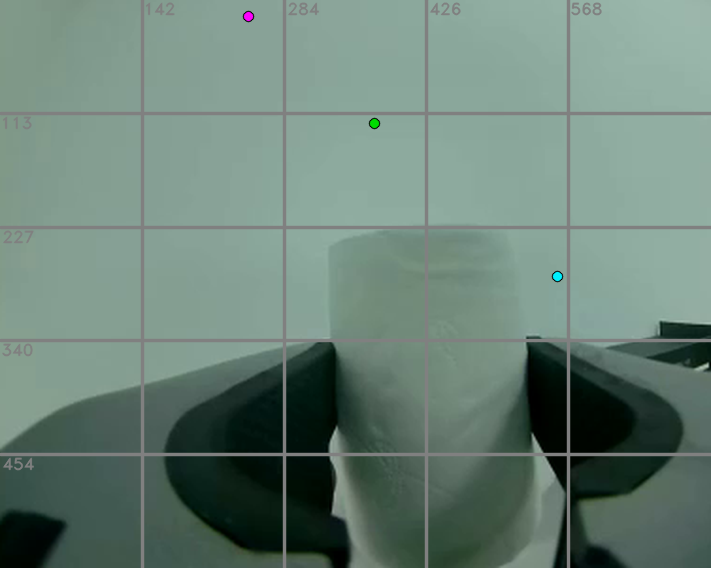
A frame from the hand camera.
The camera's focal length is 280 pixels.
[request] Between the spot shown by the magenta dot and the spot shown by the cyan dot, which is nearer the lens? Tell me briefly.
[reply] Going with the spot shown by the cyan dot.
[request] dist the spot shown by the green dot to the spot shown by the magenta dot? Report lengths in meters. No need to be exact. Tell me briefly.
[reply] ~0.30m
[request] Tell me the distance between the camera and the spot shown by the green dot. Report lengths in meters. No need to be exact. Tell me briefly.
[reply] Around 0.27m.
